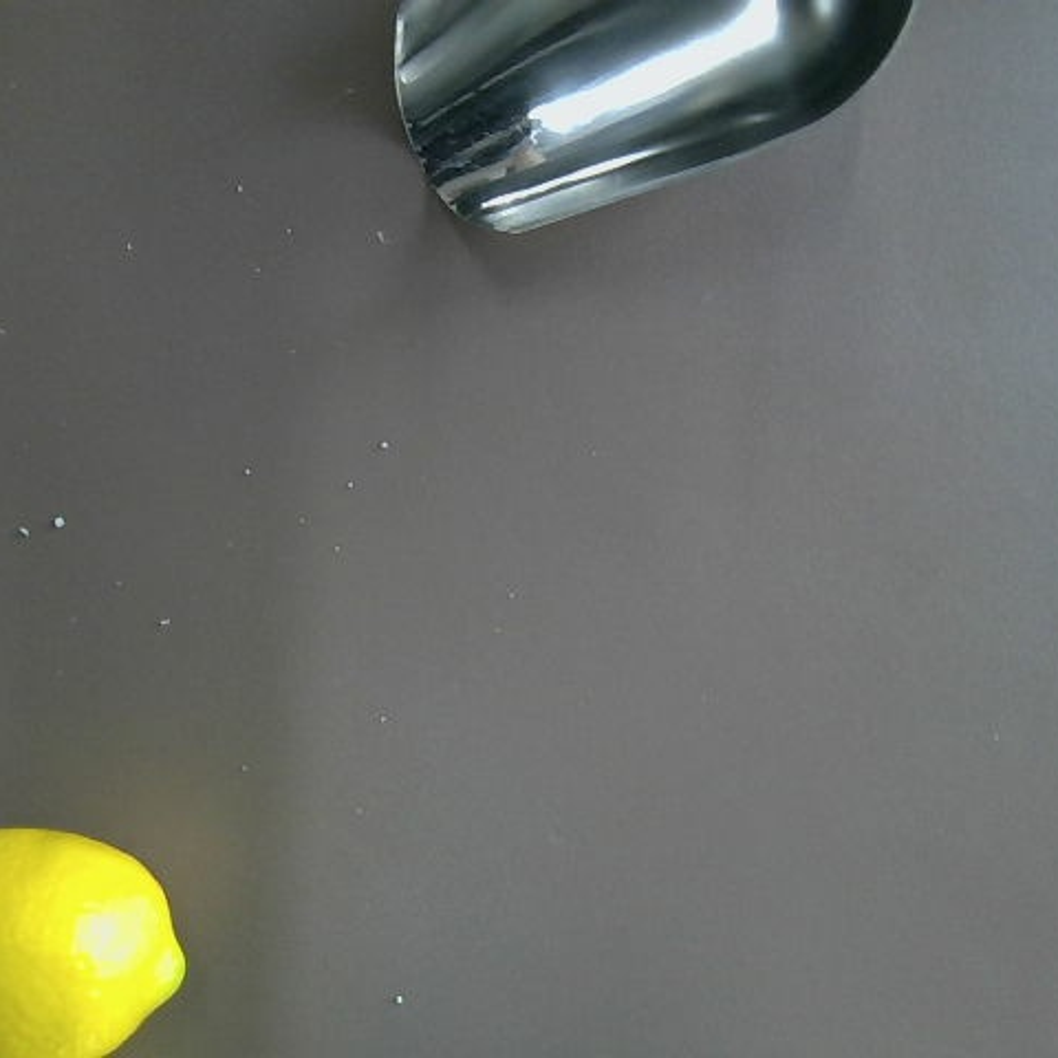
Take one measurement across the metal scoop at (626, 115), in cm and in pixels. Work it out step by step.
Actual size ≈ 12.0 cm
Edges: (404, 115), (823, 115)
Size in pixels = 823 - 404 = 419 px
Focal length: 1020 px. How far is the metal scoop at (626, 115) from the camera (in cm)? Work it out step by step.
Depth = focal length · actual size / size in pixels = 1020 · 12.0 / 419 = 29.2 cm
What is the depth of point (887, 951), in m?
0.34
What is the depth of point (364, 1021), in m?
0.34
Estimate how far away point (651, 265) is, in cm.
31.7
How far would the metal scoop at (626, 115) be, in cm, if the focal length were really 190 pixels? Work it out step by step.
Depth = focal length · actual size / size in pixels = 190 · 12.0 / 419 = 5.4 cm
